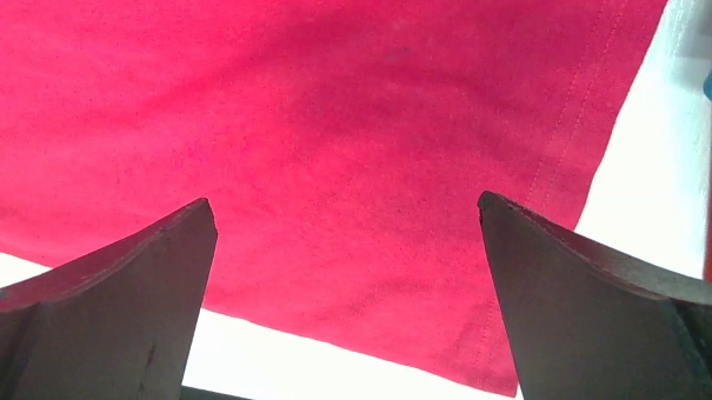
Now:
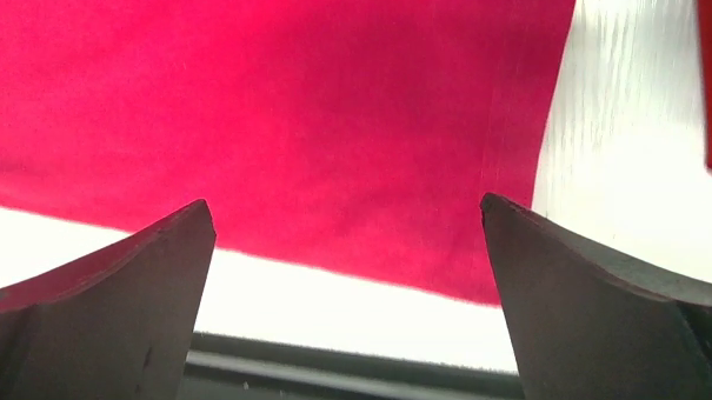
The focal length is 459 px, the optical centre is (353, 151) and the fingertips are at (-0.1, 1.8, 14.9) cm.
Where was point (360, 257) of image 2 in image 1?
[370, 336]
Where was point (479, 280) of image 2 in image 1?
[484, 367]
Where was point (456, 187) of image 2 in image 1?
[473, 284]
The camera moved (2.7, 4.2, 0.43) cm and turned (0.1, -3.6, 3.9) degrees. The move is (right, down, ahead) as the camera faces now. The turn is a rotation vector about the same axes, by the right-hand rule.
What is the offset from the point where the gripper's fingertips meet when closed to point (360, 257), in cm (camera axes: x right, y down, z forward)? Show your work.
Match in image 1: (370, 336)
Lens distortion: small
Corrected for the turn = (370, 336) rotated by (-0.1, 3.6, -3.9) degrees = (412, 335)
Disparity in y = 335 - 257 = 78 px
Pixels from centre = 335 - 151 = 184 px
Depth = (focal length × move down - pixels from centre × move ahead) / disparity = (459 × 4.2 - 184 × 0.43) / 78 = (1927.8 - 79.12) / 78 = 1848.68 / 78 = 23.7 cm
Right of the camera = (x - centre x) × depth / focal length = (360 - 353) × 23.7 / 459 = 0.4 cm
Down from the camera = (y - centre y) × depth / focal length = (257 - 151) × 23.7 / 459 = 5.5 cm
From the fingertips = (right, down, depth) - fingertips = (0.4, 5.5, 23.7) - (-0.1, 1.8, 14.9) = (0.5, 3.7, 8.8) cm
Between the fingers? no
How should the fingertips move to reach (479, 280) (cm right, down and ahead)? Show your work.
Match in image 1: (484, 367)
Lens distortion: small
Corrected for the turn = (484, 367) rotated by (-0.1, 3.6, -3.9) degrees = (531, 362)
Disparity in y = 362 - 280 = 82 px
Pixels from centre = 362 - 151 = 211 px
Depth = (focal length × move down - pixels from centre × move ahead) / disparity = (459 × 4.2 - 211 × 0.43) / 82 = (1927.8 - 90.73) / 82 = 1837.07 / 82 = 22.4 cm
Right of the camera = (x - centre x) × depth / focal length = (479 - 353) × 22.4 / 459 = 6.1 cm
Down from the camera = (y - centre y) × depth / focal length = (280 - 151) × 22.4 / 459 = 6.3 cm
From the fingertips = (right, down, depth) - fingertips = (6.1, 6.3, 22.4) - (-0.1, 1.8, 14.9) = (6.2, 4.5, 7.5) cm
Between the fingers? no
